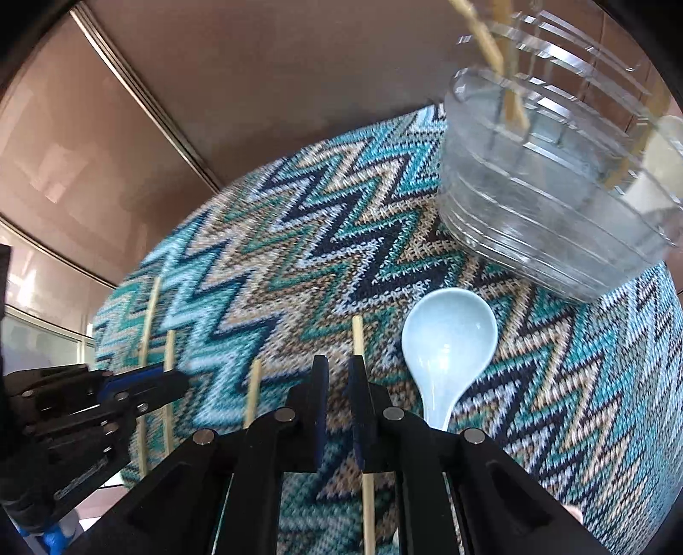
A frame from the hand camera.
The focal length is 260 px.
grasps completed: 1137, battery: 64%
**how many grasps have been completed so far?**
1137 grasps have been completed.

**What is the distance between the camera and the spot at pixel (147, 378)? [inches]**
Approximately 4.4 in

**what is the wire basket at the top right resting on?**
on the zigzag patterned cloth

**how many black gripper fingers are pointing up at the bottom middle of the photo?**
there are two black gripper fingers.

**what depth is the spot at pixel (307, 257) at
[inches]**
Approximately 6.4 in

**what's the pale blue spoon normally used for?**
it's used for scooping up food or soup to eat.

